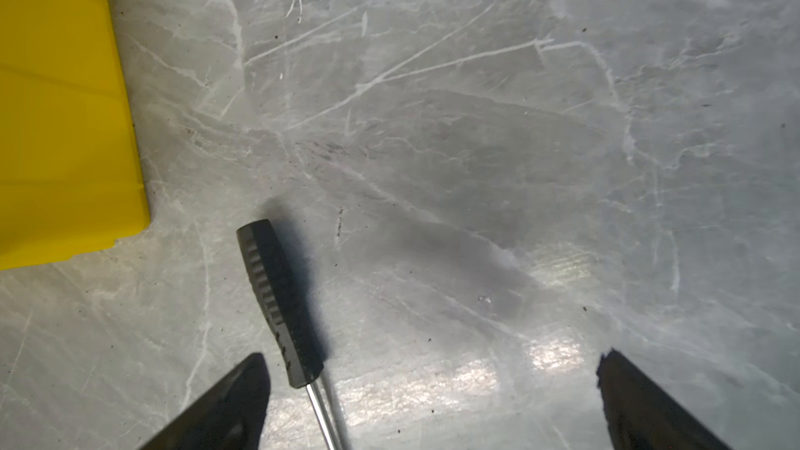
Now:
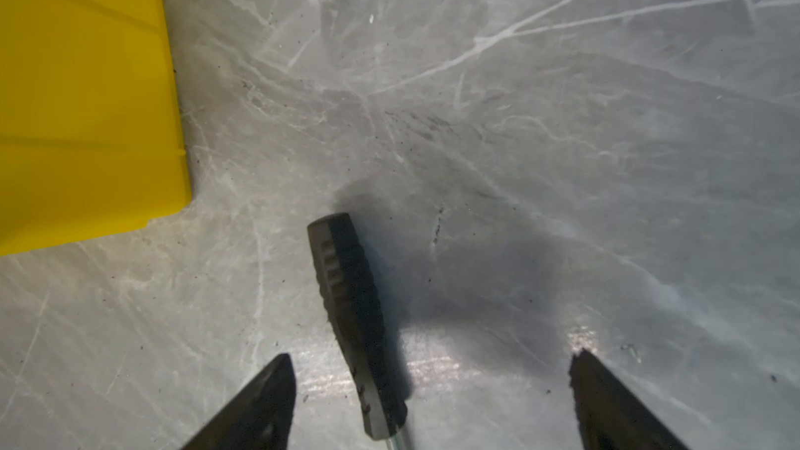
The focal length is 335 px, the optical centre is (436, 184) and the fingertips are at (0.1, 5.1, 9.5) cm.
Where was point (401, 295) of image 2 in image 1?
[316, 279]
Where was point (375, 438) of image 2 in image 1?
[296, 386]
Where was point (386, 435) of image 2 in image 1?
[304, 383]
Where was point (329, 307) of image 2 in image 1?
[255, 291]
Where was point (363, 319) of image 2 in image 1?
[280, 296]
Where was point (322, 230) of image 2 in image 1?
[245, 232]
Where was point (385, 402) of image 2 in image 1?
[302, 357]
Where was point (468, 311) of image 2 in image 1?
[366, 285]
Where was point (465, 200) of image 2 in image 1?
[358, 202]
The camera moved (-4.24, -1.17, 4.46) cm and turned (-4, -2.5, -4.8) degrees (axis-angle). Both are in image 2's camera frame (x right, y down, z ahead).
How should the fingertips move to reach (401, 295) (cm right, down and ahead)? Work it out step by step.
In image 1: (316, 279)
Lens distortion: small
Corrected for the turn = (316, 279) rotated by (4, 2.5, 4.8) degrees = (328, 244)
Disparity in x = 328 - 401 = -73 px
Pixels from centre = 328 - 436 = -108 px
Depth = (focal length * move right - pixels from centre * move ahead) / disparity = (335 * (-4.24) - (-108) * 4.46) / (-73) = (-1420.4 - (-481.68)) / (-73) = -938.72 / (-73) = 12.9 cm
Right of the camera ≈ -1.3 cm
Down from the camera ≈ 3.9 cm
Offset = (right, down, depth) - fingertips = (-1.3, 3.9, 12.9) - (0.1, 5.1, 9.5) = (-1.4, -1.2, 3.4) cm
Would the fingertips close on that exact spot? no
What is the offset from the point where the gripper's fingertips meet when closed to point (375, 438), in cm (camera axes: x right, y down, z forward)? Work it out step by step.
In image 1: (296, 386)
Lens distortion: small
Corrected for the turn = (296, 386) rotated by (4, 2.5, 4.8) degrees = (303, 341)
Disparity in y = 341 - 438 = -97 px
Pixels from centre = 341 - 184 = 157 px
Depth = (focal length * move down - pixels from centre * move ahead) / disparity = (335 * (-1.17) - 157 * 4.46) / (-97) = (-391.95 - 700.22) / (-97) = -1092.17 / (-97) = 11.3 cm
Right of the camera ≈ -2.1 cm
Down from the camera ≈ 8.0 cm
Offset = (right, down, depth) - fingertips = (-2.1, 8.0, 11.3) - (0.1, 5.1, 9.5) = (-2.2, 2.9, 1.8) cm
Would the fingertips close on that exact spot? no
